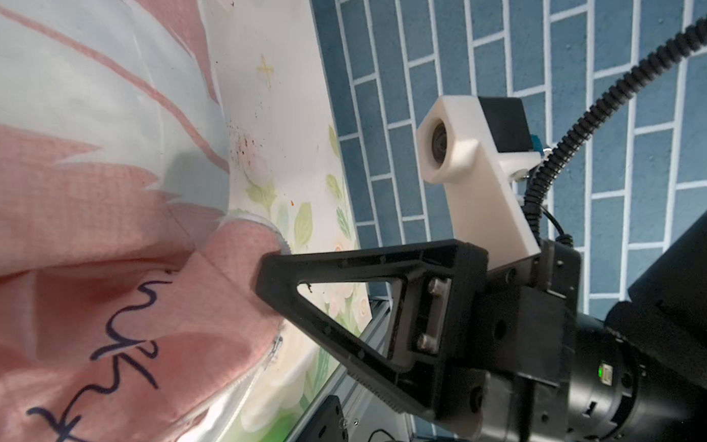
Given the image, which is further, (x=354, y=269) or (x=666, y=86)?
(x=666, y=86)

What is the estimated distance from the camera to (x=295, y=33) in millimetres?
394

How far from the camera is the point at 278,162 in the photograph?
1.145 feet

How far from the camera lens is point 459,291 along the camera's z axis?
0.123m

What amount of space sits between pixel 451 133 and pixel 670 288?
10.4cm

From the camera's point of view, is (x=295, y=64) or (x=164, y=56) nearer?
(x=164, y=56)

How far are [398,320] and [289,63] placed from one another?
31.6cm

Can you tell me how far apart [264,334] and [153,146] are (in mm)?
80

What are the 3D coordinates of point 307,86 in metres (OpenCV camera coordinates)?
(-0.050, -0.139, 0.404)

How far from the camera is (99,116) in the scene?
12.2cm

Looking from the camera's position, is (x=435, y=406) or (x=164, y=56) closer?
(x=435, y=406)

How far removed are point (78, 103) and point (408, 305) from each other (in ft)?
0.421

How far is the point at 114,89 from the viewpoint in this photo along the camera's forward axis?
0.415ft

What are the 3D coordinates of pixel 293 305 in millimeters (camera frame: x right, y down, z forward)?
(-22, 30, 127)

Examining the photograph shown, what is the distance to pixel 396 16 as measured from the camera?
0.446m

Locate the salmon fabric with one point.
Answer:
[55,313]

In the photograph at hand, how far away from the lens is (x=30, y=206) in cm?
11.0

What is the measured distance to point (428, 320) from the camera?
128 millimetres
